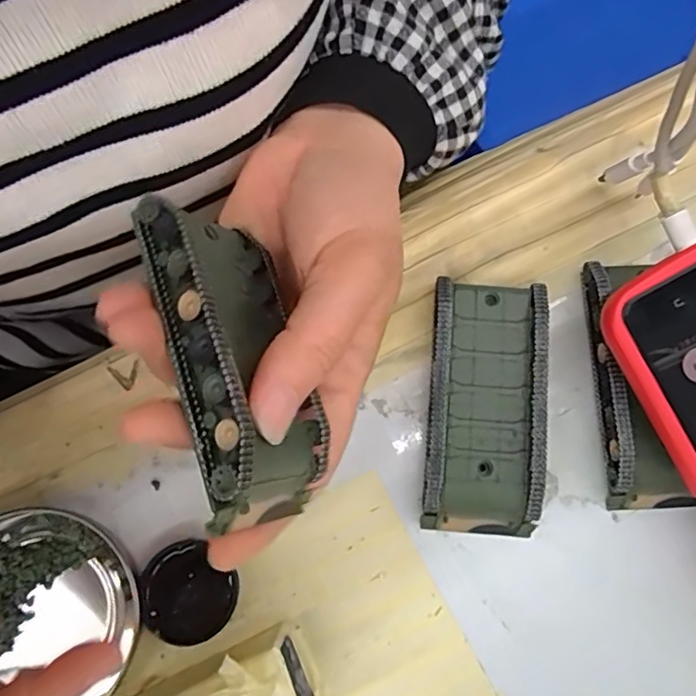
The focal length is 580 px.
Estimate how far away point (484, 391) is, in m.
0.214
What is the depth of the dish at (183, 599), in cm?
21.7
